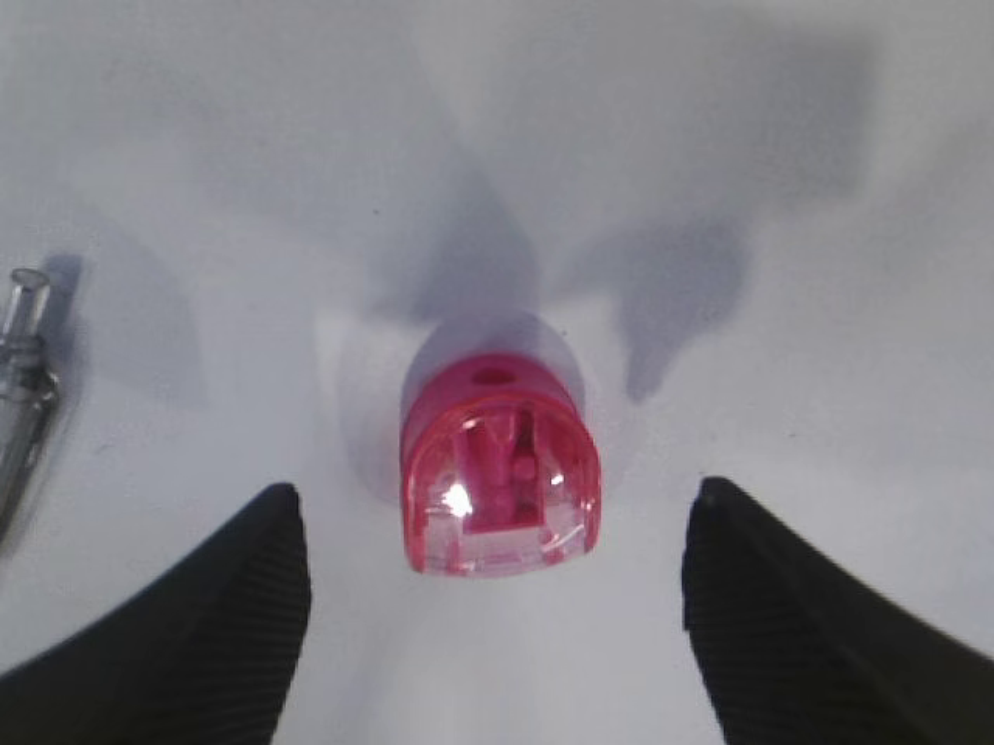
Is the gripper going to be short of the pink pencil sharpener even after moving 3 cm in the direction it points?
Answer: no
